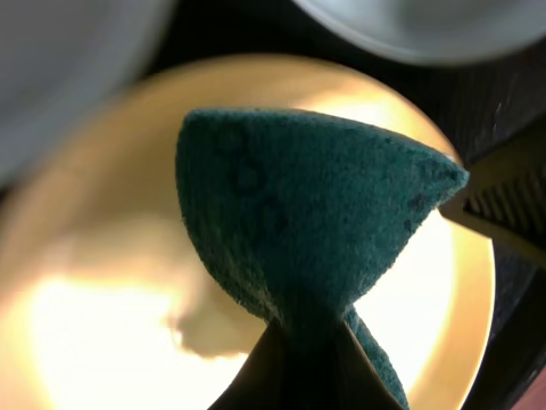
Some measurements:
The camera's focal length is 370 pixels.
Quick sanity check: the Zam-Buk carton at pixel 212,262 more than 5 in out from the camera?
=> no Zam-Buk carton visible
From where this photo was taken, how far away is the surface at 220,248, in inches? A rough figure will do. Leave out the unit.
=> 4
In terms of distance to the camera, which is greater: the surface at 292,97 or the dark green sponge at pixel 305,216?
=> surface at 292,97
